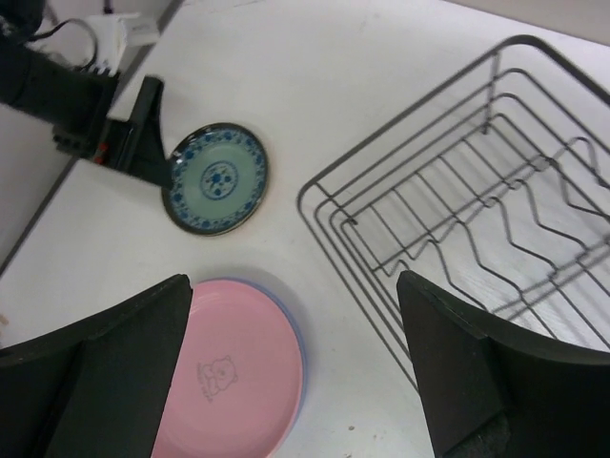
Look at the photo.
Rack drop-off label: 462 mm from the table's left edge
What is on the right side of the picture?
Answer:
A wire rack
hmm, the pink plate at (x=233, y=382)... left of my hand or right?
Answer:
left
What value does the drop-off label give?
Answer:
462 mm
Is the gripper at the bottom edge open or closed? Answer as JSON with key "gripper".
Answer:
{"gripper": "open"}
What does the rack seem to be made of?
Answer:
Metal wire
